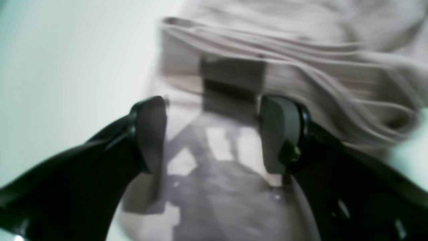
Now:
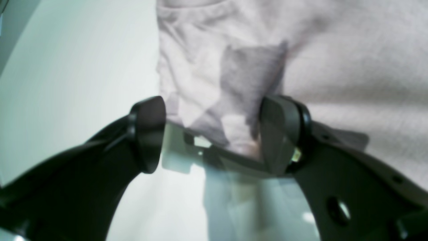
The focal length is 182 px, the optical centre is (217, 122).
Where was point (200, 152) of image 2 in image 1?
hidden
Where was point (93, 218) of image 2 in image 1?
on the gripper
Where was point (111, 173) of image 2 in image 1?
on the gripper
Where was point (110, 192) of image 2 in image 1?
on the gripper
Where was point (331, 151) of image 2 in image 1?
on the gripper
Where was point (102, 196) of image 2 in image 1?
on the gripper
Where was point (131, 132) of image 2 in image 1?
on the gripper
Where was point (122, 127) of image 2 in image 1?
on the gripper
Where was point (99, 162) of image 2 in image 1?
on the gripper
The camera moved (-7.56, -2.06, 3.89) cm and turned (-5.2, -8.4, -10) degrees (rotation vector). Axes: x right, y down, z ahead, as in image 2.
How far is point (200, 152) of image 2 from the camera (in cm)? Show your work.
In image 1: hidden, so can't triangulate
Estimated depth: about 15.5 cm
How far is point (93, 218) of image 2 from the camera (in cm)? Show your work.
In image 1: it moves with the camera, so can't triangulate
Estimated depth: about 6.1 cm
